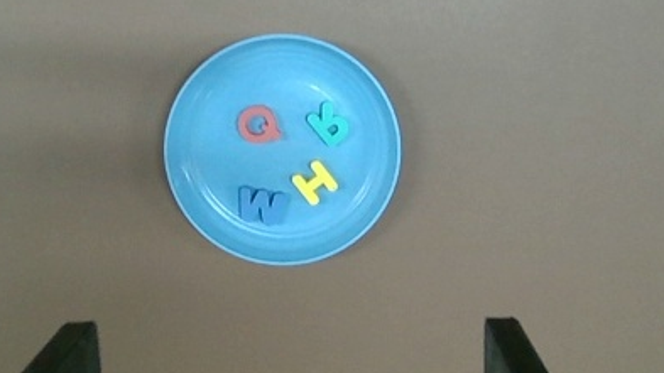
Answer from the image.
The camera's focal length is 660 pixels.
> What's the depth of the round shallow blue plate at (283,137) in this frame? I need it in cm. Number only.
56.3
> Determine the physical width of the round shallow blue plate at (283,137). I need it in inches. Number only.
7.7
